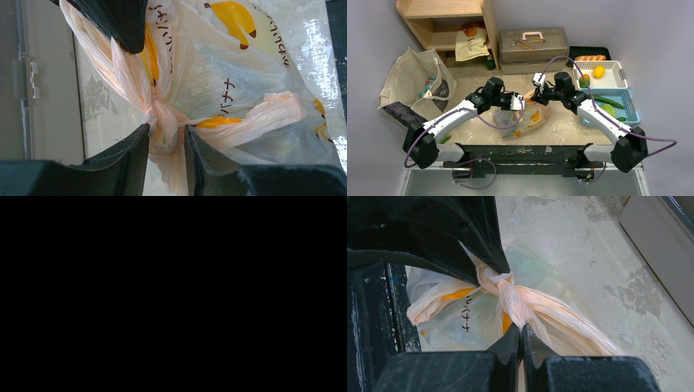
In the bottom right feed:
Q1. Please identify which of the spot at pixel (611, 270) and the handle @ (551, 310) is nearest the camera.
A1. The handle @ (551, 310).

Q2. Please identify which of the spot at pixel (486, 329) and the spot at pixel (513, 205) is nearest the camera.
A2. The spot at pixel (486, 329).

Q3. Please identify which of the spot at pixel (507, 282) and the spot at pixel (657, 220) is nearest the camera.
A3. The spot at pixel (507, 282).

